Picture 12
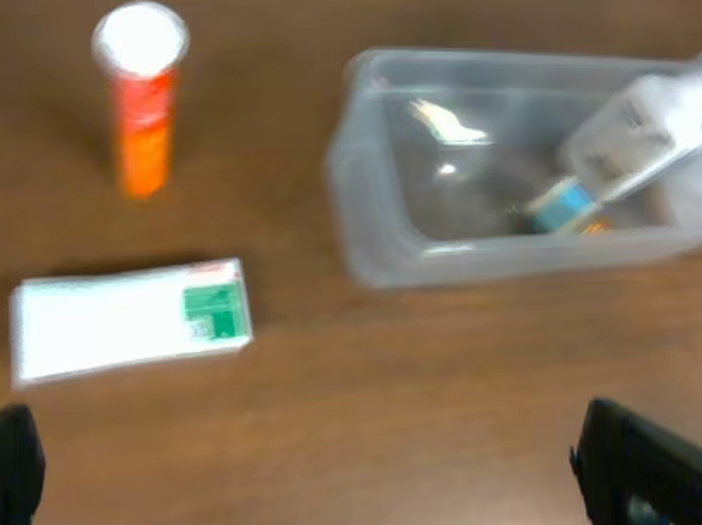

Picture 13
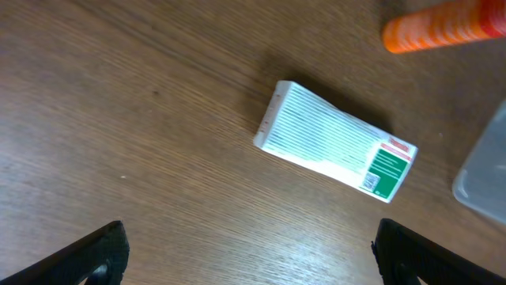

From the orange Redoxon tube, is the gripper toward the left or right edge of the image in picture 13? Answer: left
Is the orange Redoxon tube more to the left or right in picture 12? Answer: left
